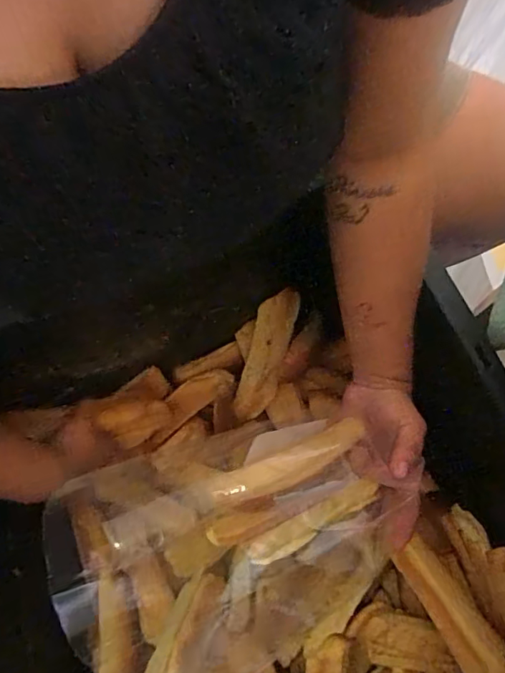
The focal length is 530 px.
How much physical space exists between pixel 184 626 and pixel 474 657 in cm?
26.0

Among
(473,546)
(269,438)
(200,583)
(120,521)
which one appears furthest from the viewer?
(120,521)

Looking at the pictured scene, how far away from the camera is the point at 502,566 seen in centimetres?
42.6

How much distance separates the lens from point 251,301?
0.563 m

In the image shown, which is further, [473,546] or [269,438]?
[473,546]

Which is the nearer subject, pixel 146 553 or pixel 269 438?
pixel 269 438

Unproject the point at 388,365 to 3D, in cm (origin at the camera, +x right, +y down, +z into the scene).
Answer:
(11.1, 2.5, 42.6)

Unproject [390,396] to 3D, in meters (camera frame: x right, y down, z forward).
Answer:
(0.110, 0.049, 0.417)

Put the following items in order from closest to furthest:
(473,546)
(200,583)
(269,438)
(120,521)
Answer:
(269,438)
(473,546)
(200,583)
(120,521)

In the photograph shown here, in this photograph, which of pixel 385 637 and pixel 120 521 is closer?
pixel 385 637

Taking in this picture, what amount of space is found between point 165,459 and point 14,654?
235 millimetres

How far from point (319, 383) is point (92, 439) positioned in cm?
23.7

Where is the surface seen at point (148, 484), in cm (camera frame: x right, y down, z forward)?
(-12.1, 17.4, 61.3)

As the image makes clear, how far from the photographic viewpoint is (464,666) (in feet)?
1.393

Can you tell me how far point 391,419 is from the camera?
1.352ft

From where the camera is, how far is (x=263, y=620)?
0.529 metres

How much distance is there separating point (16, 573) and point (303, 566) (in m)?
0.282

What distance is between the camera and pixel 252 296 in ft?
1.818

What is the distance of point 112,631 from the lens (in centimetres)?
52.1

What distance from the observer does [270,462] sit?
1.302 feet

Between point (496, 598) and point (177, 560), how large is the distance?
12.37 inches

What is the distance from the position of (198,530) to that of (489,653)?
304 millimetres

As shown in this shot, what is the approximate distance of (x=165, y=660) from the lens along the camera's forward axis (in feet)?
1.564
